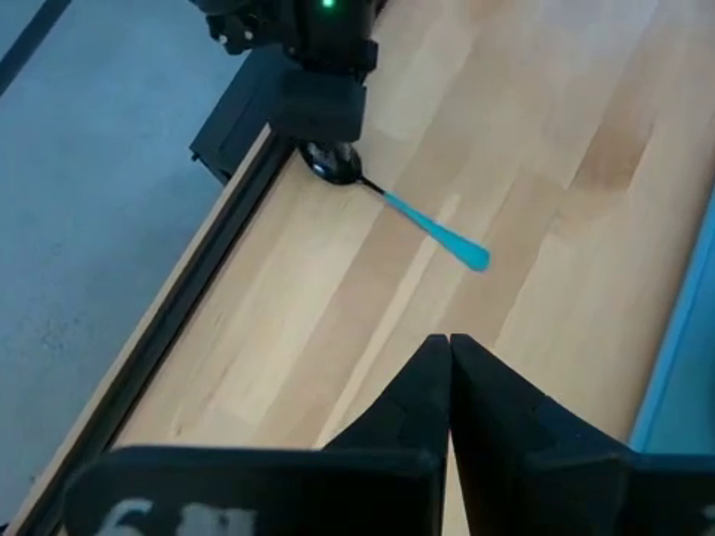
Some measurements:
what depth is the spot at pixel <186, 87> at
The camera is 1.419 m from the spot at pixel <186, 87>.
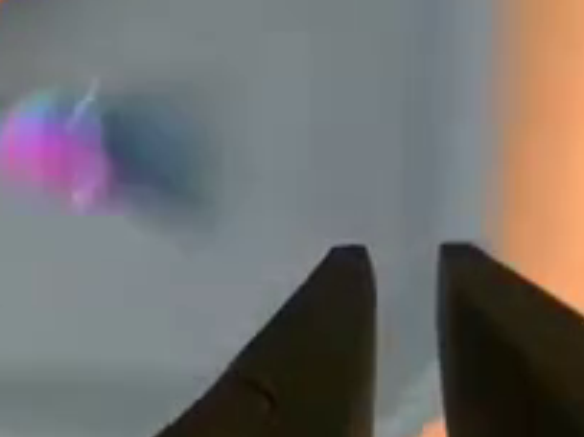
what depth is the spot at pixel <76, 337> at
The camera is 0.268 m from the spot at pixel <76, 337>.
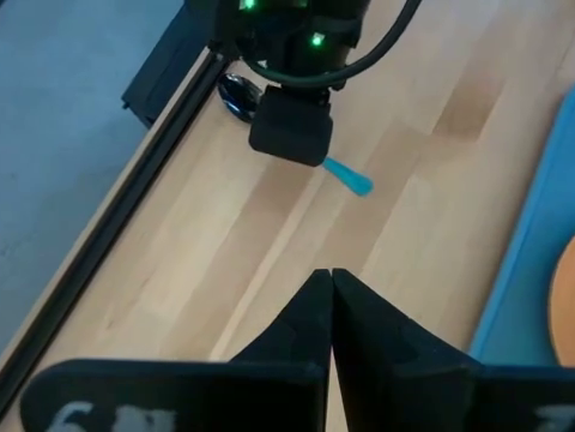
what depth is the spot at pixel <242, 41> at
The camera is 0.302 m from the spot at pixel <242, 41>.
